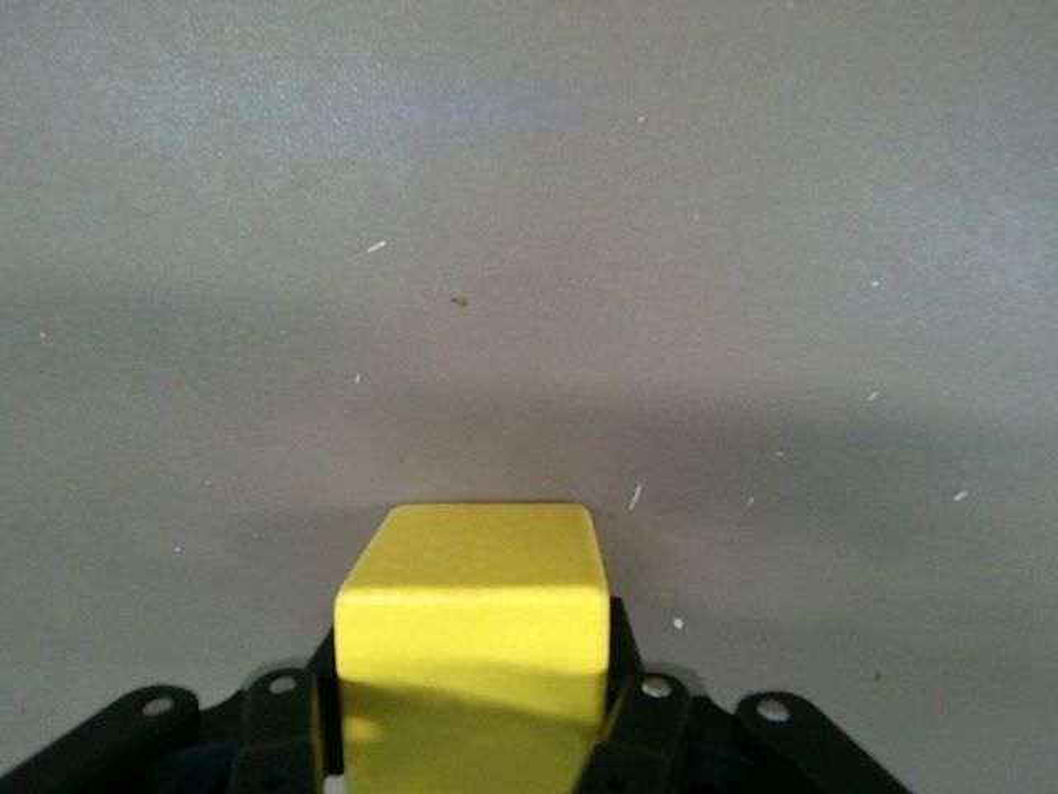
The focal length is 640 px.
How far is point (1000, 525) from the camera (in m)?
0.16
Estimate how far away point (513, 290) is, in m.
0.15
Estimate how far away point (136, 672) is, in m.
0.17
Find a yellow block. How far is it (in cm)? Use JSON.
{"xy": [471, 611], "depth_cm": 11.3}
